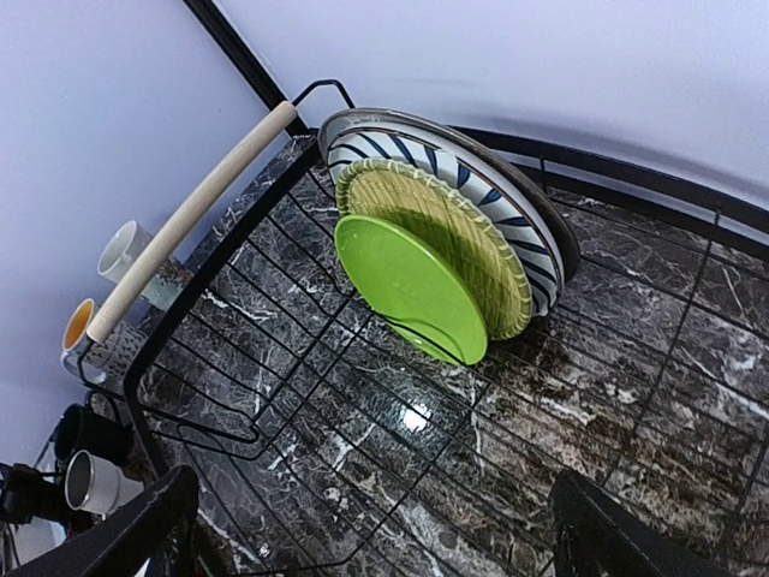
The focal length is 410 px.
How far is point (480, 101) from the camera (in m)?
0.41
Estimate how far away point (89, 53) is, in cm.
45.8
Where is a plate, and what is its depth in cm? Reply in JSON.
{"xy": [401, 277], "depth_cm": 31.7}
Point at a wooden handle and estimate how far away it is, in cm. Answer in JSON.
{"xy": [188, 215], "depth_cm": 29.4}
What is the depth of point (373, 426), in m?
0.35
